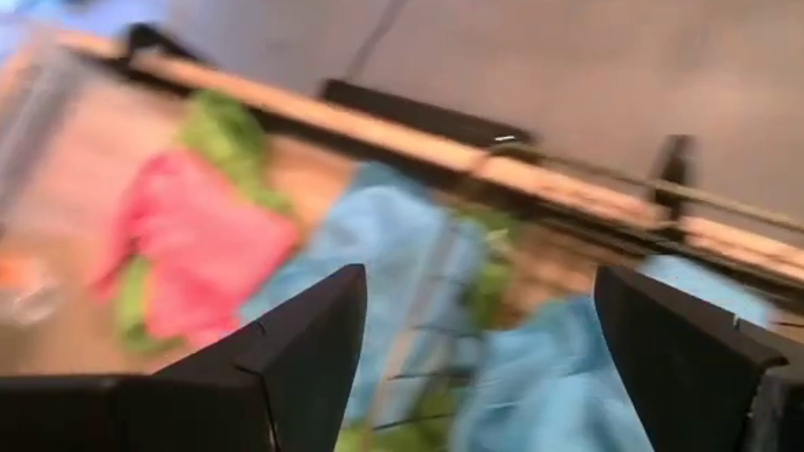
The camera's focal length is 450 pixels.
finger-to-blue microfiber towel at (x=380, y=232) gap: 241 millimetres
